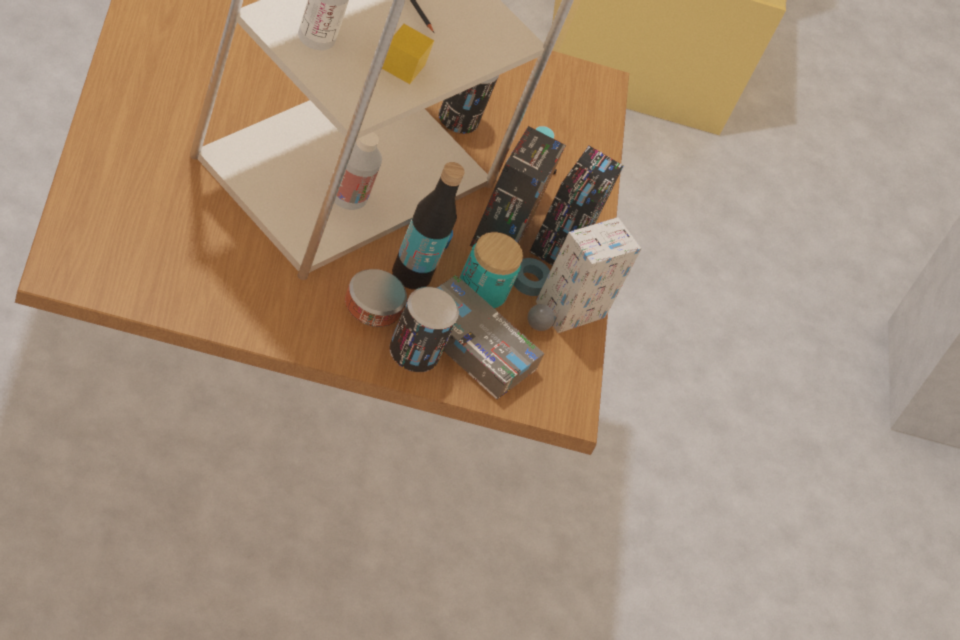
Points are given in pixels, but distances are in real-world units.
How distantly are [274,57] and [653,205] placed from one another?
1808 mm

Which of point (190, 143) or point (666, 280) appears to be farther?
point (666, 280)

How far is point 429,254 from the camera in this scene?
3.203 m

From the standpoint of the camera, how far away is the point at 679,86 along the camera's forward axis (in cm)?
483.4

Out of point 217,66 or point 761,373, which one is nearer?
point 217,66

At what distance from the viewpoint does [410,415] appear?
13.789ft

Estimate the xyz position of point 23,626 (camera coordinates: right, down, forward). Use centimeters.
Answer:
(-75.6, 50.8, 369.7)

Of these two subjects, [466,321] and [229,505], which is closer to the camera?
[466,321]

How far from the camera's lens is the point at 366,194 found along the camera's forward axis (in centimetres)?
329.2

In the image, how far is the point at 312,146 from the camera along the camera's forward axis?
3.365 m

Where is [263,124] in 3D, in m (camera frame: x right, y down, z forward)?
(-0.326, -0.295, 3.364)

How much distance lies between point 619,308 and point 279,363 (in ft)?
4.983

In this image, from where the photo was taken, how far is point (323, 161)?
335.2 centimetres

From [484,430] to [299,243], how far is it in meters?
1.079

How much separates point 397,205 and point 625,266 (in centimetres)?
36.3

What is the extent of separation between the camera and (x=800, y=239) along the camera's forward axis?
480.3 cm

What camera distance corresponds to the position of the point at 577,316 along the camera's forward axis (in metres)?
3.280
